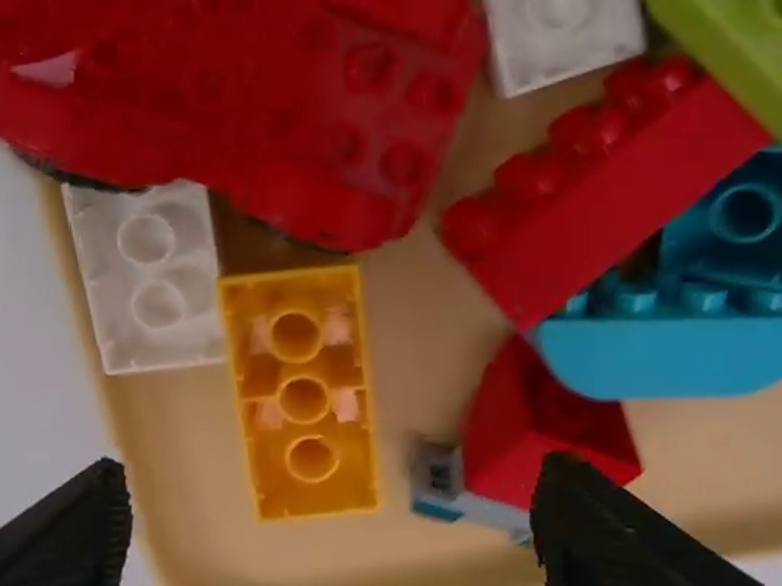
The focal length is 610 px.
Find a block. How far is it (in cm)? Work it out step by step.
Position in the image: (626, 162)
Edge pixels: (475, 278), (717, 87)
Size in the image = sqrt((717 - 475)**2 + (278 - 87)**2) = 308 px
Actual size ~ 6.1 cm
Depth = focal length * actual size / size in the image = 610 * 6.1 / 308 = 12.1 cm
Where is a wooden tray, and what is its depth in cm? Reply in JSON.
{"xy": [730, 473], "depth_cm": 18.0}
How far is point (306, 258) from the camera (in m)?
0.155
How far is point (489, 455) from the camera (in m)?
0.151
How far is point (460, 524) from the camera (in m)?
0.181
